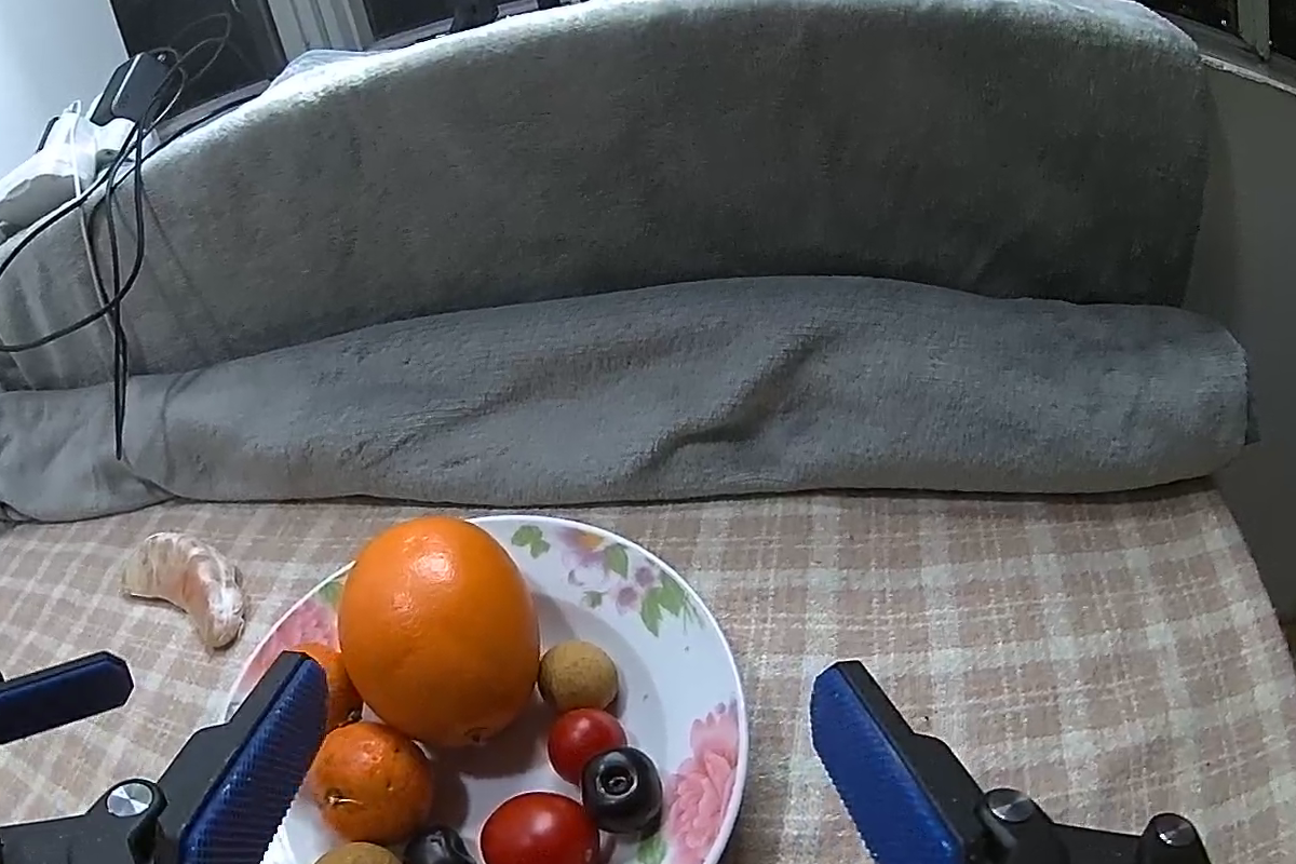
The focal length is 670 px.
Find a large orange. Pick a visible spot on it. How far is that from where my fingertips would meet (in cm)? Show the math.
Where the fingertips would meet: at (570, 666), depth ≈ 12.9 cm
Large orange: at (437, 612), depth ≈ 18.6 cm
Ahead = object depth − fingertip depth = 18.6 − 12.9 = 5.7 cm
Right of the fingertips ≈ -3.7 cm
Down from the fingertips ≈ 0.1 cm
Total distance = √(ahead² + right² + down²) = √(5.7² + (-3.7)² + 0.1²) = 6.8 cm
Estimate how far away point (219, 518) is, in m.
0.357
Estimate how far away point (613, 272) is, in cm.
28.5
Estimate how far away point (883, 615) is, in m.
0.221
